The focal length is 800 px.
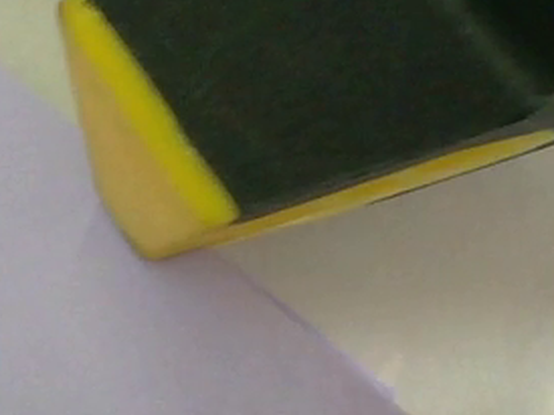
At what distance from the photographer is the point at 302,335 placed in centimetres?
15.2

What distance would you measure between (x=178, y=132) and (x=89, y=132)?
2.7cm

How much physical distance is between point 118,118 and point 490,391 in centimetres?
10.7

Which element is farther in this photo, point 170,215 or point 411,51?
point 170,215

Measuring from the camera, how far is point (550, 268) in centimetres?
17.8

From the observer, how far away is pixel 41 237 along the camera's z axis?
137 mm

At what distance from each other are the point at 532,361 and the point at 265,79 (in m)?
0.12

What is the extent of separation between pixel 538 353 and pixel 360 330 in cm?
4.4

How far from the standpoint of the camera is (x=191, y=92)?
3.39 inches

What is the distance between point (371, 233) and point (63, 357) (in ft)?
0.21

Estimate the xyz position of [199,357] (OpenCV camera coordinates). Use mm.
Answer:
(-14, 27, 144)

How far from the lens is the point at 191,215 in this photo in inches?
3.53

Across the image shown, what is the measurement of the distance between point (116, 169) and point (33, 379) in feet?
0.15

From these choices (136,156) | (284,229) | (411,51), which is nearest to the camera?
(411,51)

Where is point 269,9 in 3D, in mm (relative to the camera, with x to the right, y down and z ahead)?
(-1, -20, 80)

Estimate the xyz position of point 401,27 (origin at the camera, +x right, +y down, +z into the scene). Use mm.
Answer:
(12, -17, 73)

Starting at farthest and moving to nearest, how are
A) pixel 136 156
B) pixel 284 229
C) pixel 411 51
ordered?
pixel 284 229, pixel 136 156, pixel 411 51

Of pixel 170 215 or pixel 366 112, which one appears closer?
pixel 366 112

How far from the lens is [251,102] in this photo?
82 mm

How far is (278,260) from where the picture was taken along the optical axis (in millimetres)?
153

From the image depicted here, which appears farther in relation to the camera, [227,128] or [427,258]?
[427,258]

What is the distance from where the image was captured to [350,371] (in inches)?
6.08

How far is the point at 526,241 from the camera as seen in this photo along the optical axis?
0.18 meters
